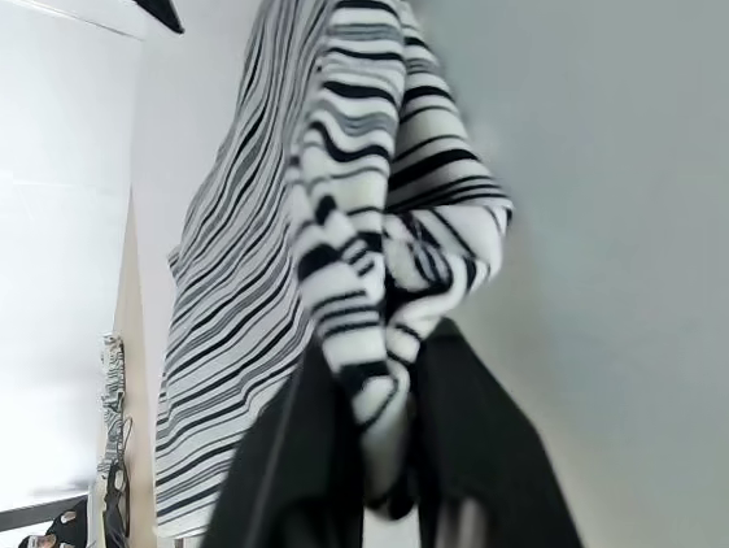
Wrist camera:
What depth does the camera see pixel column 287, row 317 at?
165 millimetres
Who is nearer to the camera, pixel column 382, row 179 or pixel column 227, row 185?
Pixel column 382, row 179
Depth of pixel column 463, row 368 from the viewer?
64 millimetres
